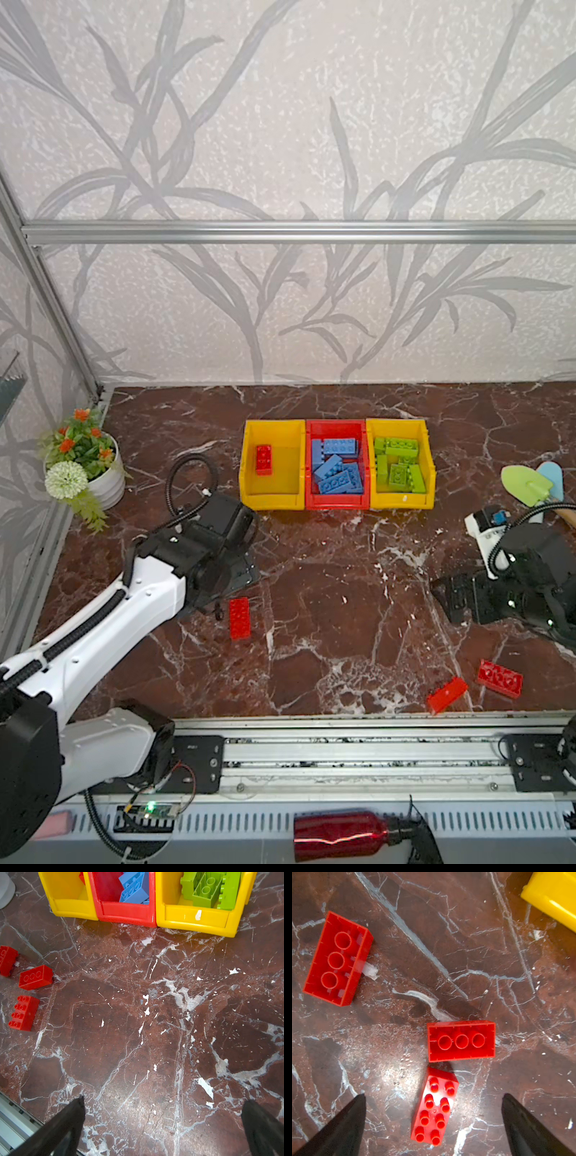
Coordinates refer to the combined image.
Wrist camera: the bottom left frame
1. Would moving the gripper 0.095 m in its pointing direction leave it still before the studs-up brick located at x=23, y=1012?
yes
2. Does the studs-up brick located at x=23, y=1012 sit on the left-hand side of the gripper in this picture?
yes
